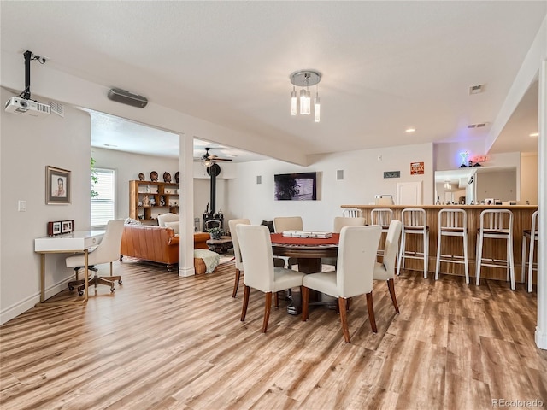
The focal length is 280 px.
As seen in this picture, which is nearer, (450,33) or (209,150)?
(450,33)

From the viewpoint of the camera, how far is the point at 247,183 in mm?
9281

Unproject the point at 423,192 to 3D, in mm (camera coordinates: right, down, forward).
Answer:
(3413, -282, 6453)

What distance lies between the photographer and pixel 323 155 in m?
7.82

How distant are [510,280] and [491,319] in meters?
1.66

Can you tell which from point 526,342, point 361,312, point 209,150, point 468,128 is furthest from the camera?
point 209,150

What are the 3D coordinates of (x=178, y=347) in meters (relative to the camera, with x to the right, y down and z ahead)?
(-0.75, 1.12, 2.23)

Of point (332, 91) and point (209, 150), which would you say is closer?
point (332, 91)

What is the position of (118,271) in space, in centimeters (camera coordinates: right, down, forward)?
(-269, 115, 491)

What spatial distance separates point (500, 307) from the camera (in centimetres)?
305

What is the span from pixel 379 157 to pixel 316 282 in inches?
207

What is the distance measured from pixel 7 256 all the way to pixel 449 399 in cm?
385

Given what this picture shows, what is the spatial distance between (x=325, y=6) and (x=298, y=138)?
13.6ft

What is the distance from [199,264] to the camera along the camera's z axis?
4.64 m

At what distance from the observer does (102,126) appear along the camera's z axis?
16.8 ft

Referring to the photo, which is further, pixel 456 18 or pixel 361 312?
pixel 361 312

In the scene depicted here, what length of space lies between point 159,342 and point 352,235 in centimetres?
179

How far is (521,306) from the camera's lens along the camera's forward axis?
309 cm

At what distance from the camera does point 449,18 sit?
213 cm

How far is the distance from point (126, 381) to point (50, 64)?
10.1ft

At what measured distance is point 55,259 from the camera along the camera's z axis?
3617 millimetres

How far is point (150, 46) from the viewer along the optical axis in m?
2.53

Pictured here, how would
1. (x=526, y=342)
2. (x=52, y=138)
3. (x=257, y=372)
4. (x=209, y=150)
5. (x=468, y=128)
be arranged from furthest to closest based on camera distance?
(x=209, y=150), (x=468, y=128), (x=52, y=138), (x=526, y=342), (x=257, y=372)
